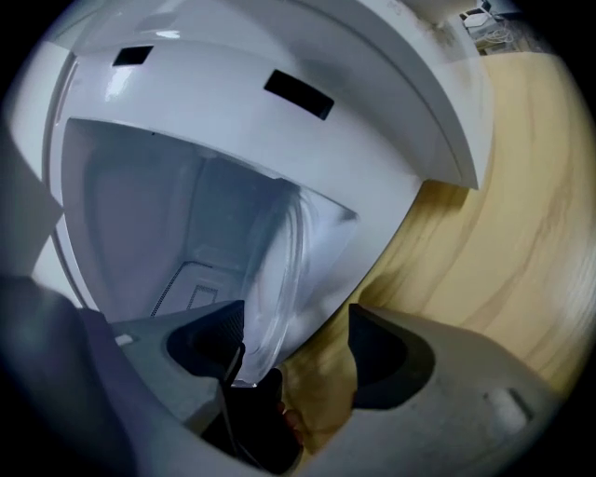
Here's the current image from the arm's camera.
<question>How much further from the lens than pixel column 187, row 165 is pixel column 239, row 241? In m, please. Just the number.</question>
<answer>0.145</answer>
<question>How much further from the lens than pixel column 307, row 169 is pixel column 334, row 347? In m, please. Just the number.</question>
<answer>0.056</answer>
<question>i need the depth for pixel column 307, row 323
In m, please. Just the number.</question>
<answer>0.117</answer>
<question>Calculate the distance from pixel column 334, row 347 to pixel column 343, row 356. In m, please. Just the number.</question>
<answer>0.012</answer>
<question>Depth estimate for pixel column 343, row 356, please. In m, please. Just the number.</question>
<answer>0.100</answer>
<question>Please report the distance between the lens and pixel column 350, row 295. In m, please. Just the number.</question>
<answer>0.110</answer>
